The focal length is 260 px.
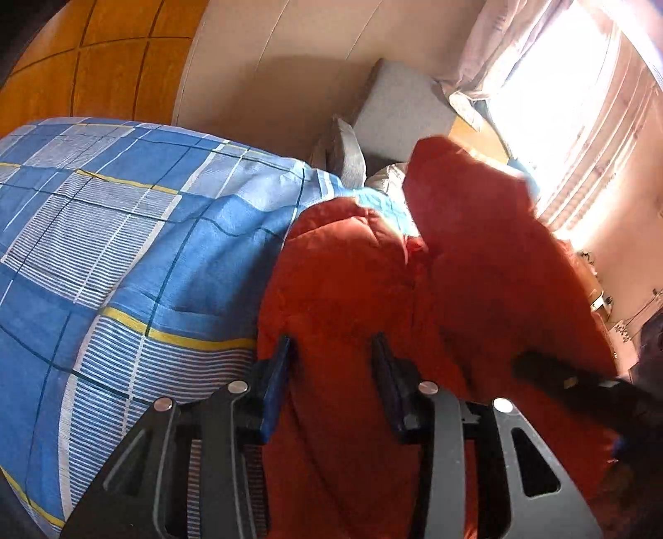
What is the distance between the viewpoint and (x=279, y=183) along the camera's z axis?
31.2 centimetres

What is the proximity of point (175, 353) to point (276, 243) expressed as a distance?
13.7 cm

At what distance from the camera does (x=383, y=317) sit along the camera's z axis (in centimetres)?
13.0

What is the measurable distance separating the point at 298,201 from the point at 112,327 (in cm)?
24.2

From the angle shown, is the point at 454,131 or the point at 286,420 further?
the point at 454,131

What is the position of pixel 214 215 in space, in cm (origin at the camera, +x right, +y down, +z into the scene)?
(-11.4, -6.0, 23.0)

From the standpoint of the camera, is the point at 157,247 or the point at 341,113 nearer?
the point at 157,247

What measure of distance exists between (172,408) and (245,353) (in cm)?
9.5

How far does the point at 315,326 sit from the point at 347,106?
1.300 meters

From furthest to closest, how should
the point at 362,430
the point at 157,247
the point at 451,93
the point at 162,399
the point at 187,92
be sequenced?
the point at 187,92
the point at 451,93
the point at 157,247
the point at 362,430
the point at 162,399

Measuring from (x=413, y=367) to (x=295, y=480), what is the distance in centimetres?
8.0

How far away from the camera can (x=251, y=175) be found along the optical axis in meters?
0.302

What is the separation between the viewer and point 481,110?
0.880 metres

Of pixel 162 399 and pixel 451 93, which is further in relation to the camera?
pixel 451 93

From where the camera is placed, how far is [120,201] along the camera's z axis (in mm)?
187

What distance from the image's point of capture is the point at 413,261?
14.9 cm

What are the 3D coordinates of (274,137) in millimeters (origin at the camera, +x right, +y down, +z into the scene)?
(-302, -744, 1202)

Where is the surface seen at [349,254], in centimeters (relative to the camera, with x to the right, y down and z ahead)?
(1.1, -1.3, 14.8)

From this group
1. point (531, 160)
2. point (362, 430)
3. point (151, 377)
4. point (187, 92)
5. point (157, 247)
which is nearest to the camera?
point (362, 430)

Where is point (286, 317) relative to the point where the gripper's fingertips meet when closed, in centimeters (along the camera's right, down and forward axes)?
(-2.3, -1.3, 0.4)

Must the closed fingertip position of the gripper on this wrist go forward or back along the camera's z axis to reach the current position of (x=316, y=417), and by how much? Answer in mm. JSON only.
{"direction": "back", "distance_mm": 25}

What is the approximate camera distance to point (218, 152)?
0.309m

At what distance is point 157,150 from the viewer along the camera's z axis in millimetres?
260

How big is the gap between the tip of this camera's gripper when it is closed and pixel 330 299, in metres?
0.023

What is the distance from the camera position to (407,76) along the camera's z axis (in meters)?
0.766

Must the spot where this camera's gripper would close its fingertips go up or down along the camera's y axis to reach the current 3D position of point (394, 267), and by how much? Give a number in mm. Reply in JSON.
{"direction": "up", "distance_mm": 40}

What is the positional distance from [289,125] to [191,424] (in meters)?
1.387
